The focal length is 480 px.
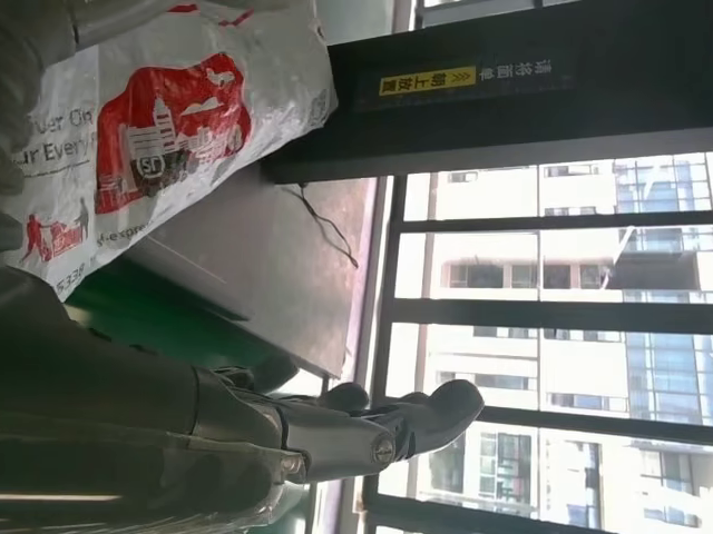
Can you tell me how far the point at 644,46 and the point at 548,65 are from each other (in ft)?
0.20

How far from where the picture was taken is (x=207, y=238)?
347mm

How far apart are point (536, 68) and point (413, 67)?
9.8 cm

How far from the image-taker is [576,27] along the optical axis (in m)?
0.36

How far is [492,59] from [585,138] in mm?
100

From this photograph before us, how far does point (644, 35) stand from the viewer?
0.34 metres

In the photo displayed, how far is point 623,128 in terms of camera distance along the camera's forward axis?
32.8 cm

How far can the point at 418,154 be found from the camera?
1.237 ft

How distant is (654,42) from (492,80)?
10.9cm

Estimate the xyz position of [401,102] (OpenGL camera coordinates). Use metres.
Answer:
(0.037, 0.135, -0.396)

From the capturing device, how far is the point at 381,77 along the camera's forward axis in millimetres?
410

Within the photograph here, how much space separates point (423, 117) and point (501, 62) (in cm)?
7.2

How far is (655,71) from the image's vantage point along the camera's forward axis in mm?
330

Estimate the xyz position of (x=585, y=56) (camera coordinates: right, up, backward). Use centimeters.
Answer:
(16.7, 15.4, -35.1)

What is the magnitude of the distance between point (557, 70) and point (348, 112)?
0.17 m

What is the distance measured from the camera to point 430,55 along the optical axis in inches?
15.75

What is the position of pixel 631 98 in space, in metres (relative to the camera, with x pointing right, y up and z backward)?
(0.189, 0.116, -0.331)

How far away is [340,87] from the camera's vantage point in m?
0.42
